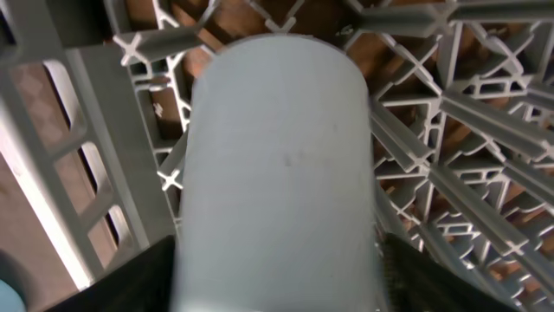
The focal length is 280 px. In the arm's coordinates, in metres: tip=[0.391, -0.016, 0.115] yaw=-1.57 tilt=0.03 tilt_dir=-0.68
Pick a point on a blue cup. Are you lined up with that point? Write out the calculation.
Blue cup: at (277, 156)
Spot straight below the gripper: (272, 137)
Offset right in the image ≈ 0.001 m
Offset up in the image ≈ 0.039 m, after correcting for the viewing angle (in raw pixels, the point is below the landing spot)
Image right, in the arm's axes = (cos(yaw), sin(yaw)) = (cos(-1.57), sin(-1.57)) = (0.001, -1.000)
Image up, in the arm's axes = (-sin(yaw), cos(yaw)) = (1.000, 0.001)
Move = offset right * image right + offset up * image up = 0.001 * (0.001, -1.000) + 0.039 * (1.000, 0.001) = (0.039, -0.001) m
Goal = tip + move = (0.391, -0.016) + (0.039, -0.001) = (0.430, -0.017) m
Length of the move = sqrt(0.039^2 + (-0.001)^2) = 0.039 m
Lined up (within 0.02 m)? 0.039 >= 0.02, so no
